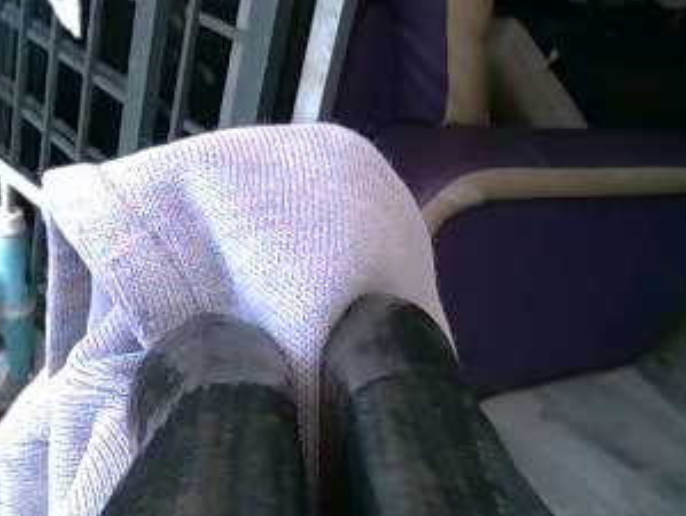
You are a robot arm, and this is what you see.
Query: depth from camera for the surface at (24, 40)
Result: The camera sees the surface at (24, 40) at a depth of 145.0 cm.
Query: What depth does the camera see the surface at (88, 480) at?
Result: The estimated depth of the surface at (88, 480) from the camera is 9.2 cm.
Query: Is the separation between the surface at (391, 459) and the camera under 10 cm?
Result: yes
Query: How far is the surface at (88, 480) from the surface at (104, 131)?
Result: Going straight from the surface at (88, 480) to the surface at (104, 131) covers 127.0 cm.
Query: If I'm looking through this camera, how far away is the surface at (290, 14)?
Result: Judging by eye, the surface at (290, 14) is 109.7 cm from the camera.
